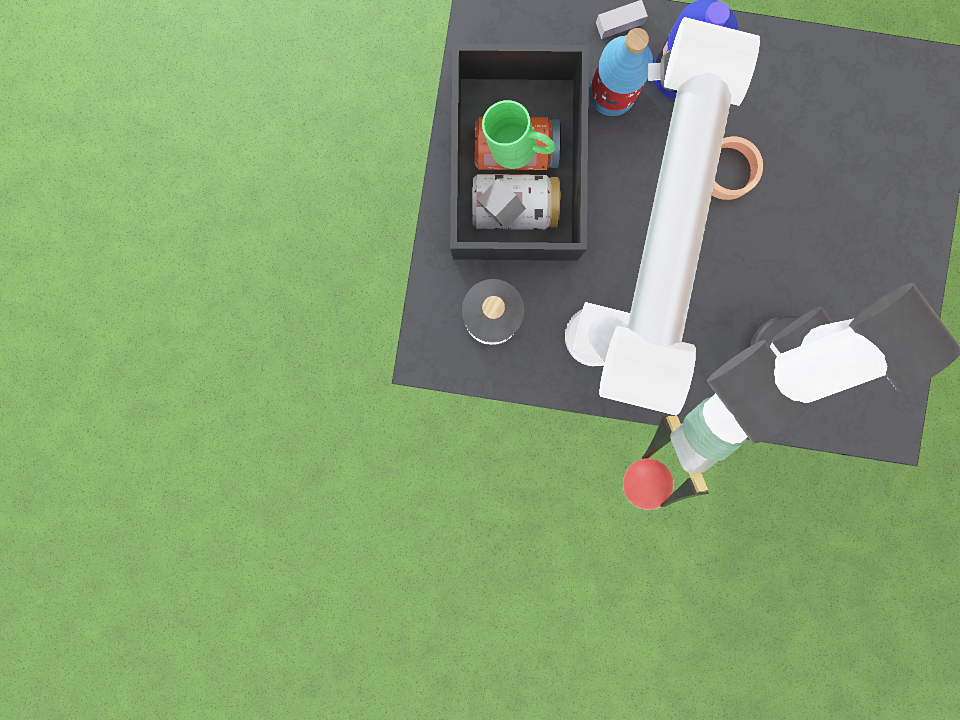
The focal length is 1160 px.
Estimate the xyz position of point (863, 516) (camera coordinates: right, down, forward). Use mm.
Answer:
(844, 344, 2542)

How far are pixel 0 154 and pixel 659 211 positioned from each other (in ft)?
6.20

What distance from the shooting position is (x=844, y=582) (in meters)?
2.54

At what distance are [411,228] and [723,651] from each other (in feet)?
3.80

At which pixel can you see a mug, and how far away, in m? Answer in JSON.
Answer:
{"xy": [509, 129], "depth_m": 1.772}

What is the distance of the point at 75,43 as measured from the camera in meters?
2.56

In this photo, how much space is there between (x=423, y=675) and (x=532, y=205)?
1.23 m

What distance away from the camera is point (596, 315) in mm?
1657

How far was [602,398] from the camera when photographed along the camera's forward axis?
1857 millimetres

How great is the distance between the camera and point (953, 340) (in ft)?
4.40

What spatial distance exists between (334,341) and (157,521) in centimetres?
55.7

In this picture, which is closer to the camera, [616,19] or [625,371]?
[625,371]

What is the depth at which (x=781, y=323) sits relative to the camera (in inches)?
71.75

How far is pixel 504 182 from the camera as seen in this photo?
178.1cm

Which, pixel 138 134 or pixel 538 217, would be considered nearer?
pixel 538 217

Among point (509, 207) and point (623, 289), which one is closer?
point (509, 207)

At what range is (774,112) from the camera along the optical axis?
1861 millimetres

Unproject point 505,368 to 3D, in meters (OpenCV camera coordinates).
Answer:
(0.041, 0.014, 1.858)

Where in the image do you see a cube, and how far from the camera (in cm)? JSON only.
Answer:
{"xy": [501, 203], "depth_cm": 171.7}
